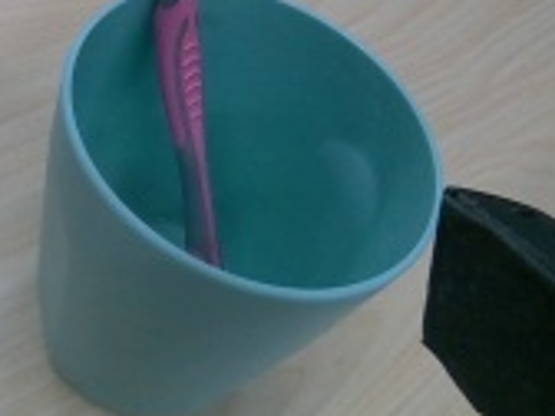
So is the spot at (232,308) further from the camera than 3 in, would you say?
yep

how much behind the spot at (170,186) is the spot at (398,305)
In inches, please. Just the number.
1.8

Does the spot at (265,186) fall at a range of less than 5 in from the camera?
nope

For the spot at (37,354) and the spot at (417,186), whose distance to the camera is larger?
spot at (37,354)

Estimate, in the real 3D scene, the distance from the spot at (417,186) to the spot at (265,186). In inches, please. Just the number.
2.4

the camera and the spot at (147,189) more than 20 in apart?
nope

